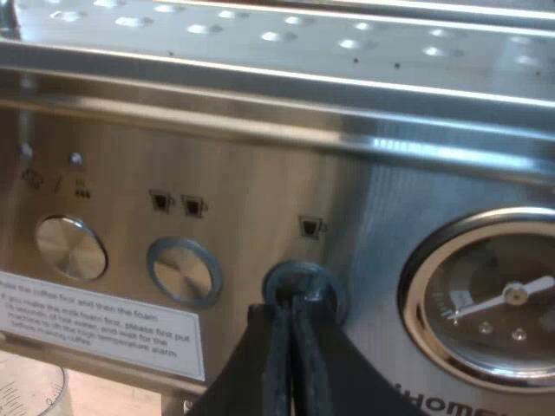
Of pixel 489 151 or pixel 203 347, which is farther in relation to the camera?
pixel 203 347

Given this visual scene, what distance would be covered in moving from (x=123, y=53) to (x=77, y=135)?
0.071 ft

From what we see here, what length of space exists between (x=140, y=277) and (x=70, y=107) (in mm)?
45

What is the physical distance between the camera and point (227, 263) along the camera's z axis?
0.122m

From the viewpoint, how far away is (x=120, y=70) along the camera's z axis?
0.105 metres

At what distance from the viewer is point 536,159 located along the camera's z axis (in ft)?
0.306

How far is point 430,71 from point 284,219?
0.133 ft

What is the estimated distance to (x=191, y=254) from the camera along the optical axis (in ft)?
0.404

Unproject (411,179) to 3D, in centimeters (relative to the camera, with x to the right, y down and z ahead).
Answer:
(2.4, -0.7, 10.1)

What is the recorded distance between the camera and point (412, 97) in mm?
92

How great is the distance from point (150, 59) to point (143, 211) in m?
0.034

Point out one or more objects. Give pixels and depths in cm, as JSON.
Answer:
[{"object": "round button", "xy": [299, 284], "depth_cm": 11.9}, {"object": "gauge", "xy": [494, 299], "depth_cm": 11.2}]

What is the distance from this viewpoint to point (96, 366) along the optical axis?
0.518 feet

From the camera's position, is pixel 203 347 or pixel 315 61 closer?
pixel 315 61

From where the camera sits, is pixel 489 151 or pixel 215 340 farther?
pixel 215 340

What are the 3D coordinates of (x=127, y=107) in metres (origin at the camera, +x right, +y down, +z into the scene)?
(-0.032, -0.022, 0.108)

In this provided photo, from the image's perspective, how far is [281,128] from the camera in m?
0.102

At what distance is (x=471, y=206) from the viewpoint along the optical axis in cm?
10.1
